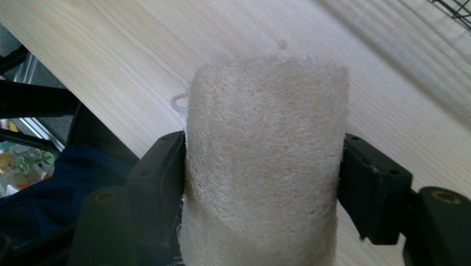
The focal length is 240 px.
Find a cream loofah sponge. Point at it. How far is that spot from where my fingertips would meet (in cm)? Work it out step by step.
Where the fingertips would meet: at (254, 146), depth ≈ 11.2 cm
Cream loofah sponge: at (266, 161), depth ≈ 7.4 cm
Ahead = object depth - fingertip depth = 7.4 - 11.2 = -3.8 cm
Right of the fingertips ≈ 0.1 cm
Down from the fingertips ≈ 0.2 cm
Total distance = √(ahead² + right² + down²) = √((-3.8)² + 0.1² + 0.2²) = 3.8 cm
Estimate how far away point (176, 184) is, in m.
0.082
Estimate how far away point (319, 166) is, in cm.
7.7
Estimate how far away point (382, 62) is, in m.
0.143
